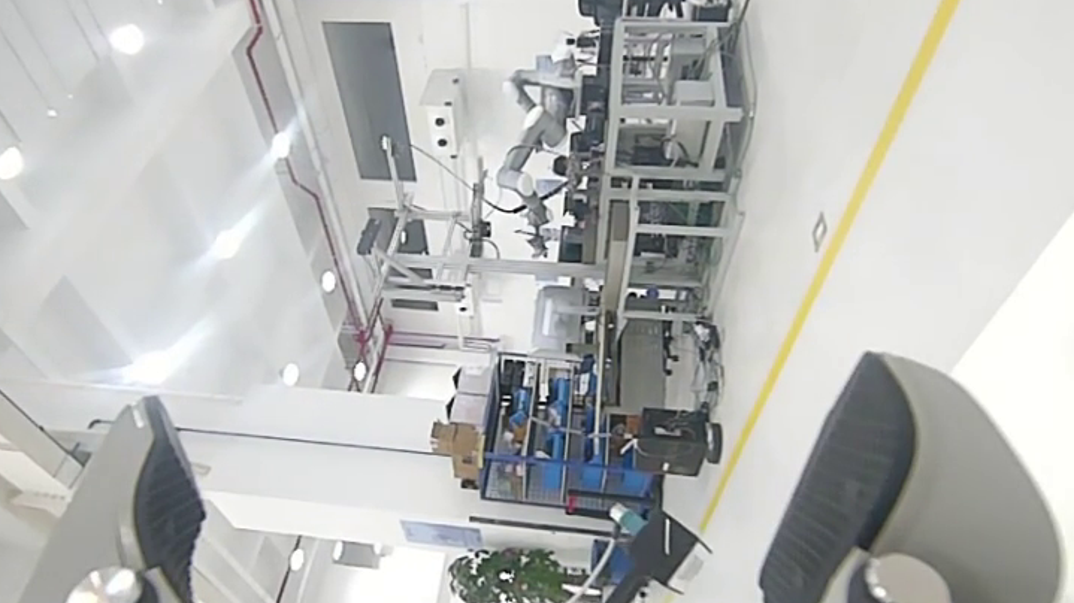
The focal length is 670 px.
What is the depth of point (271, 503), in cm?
609.8
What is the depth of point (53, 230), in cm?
500.6
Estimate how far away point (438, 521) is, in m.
5.754
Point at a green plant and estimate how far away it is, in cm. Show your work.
Pixel: (528, 576)
Endpoints: (448, 582), (572, 573)
Size in pixels = √((572 − 448)² + (582 − 573)²) = 124 px
True size ≈ 114.7 cm
Depth = focal length × true size ÷ size in pixels = 670 × 114.7 ÷ 124 = 619.8 cm
